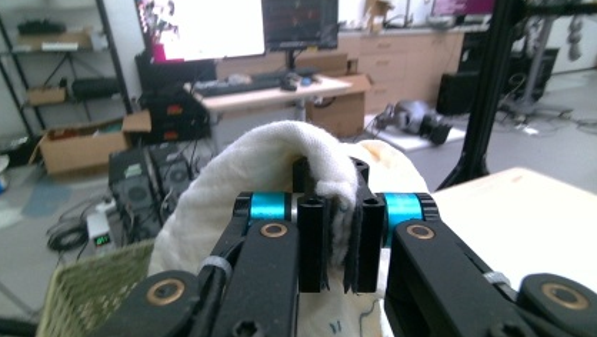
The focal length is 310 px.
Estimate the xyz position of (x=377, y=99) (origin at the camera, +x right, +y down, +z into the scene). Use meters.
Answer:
(0.793, -0.694, 3.103)

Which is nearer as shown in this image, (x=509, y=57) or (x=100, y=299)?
(x=100, y=299)

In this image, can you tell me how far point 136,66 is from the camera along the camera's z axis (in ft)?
8.59

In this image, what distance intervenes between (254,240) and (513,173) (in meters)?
0.84

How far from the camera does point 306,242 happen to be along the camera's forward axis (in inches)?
3.26

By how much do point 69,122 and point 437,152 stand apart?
3037 mm

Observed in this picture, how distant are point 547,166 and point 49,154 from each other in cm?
341.7

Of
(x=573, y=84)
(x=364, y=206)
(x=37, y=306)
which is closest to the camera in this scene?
(x=364, y=206)

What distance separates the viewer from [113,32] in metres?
2.47

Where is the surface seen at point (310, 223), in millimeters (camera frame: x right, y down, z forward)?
(3, 14, 82)

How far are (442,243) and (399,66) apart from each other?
130.41 inches

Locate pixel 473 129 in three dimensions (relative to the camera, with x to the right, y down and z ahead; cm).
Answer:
(83.1, -18.7, 146.7)

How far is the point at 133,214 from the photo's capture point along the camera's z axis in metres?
1.48

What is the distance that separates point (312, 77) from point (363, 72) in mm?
1204

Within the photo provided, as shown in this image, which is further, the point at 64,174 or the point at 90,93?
the point at 90,93

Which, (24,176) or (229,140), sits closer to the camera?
(229,140)

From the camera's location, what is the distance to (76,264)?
12.85 inches

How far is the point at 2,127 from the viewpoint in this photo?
7.844 ft

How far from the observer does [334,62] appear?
275.5 centimetres

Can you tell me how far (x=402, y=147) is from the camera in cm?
241.9

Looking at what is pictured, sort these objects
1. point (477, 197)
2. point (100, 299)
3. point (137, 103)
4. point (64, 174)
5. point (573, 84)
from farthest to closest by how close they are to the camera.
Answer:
point (573, 84) → point (137, 103) → point (64, 174) → point (477, 197) → point (100, 299)

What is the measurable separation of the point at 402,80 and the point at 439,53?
50.6 cm

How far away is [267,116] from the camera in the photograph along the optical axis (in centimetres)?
202.2
